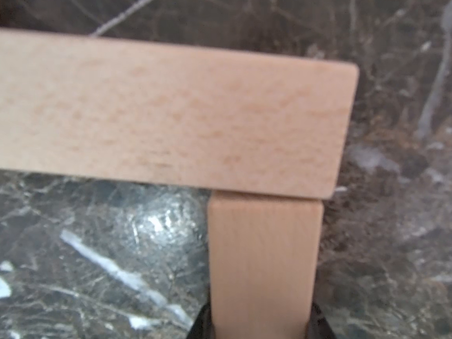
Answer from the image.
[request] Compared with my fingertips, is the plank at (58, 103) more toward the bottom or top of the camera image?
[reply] top
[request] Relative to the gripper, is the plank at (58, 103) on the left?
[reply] yep
